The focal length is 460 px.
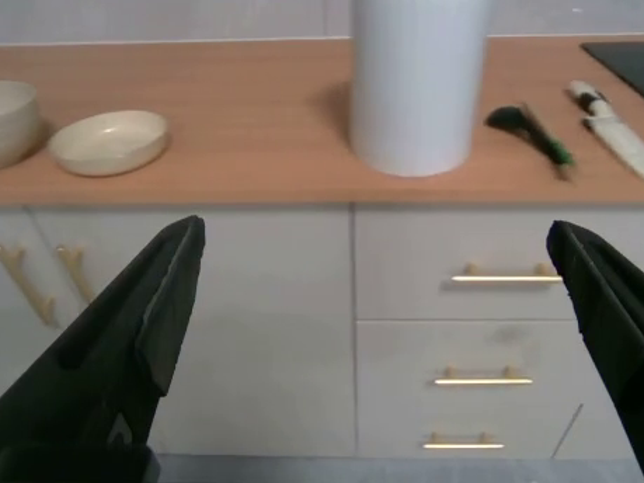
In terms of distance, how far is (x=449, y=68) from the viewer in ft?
1.396

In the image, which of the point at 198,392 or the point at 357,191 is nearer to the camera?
the point at 357,191

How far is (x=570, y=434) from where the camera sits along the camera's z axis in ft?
2.759

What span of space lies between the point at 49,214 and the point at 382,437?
27.01 inches

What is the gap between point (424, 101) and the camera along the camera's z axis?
44.2cm

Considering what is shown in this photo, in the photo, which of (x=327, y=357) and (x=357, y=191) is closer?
(x=357, y=191)

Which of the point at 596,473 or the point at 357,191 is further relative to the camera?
the point at 596,473

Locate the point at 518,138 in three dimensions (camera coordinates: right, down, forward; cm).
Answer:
(24.2, -12.7, 55.0)

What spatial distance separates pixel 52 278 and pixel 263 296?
28.6 centimetres

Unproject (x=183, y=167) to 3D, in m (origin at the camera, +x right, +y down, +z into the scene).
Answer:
(-0.159, -0.085, 0.537)

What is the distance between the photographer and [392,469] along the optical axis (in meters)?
0.961

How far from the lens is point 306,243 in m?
0.554

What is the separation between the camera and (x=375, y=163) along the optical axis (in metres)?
0.506

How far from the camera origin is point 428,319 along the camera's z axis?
0.632 meters

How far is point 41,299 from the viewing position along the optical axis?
664 millimetres

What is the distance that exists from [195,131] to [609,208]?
20.17 inches

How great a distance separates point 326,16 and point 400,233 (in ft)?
1.879

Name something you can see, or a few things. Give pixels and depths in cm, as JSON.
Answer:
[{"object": "drawers", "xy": [502, 315], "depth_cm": 62.1}]
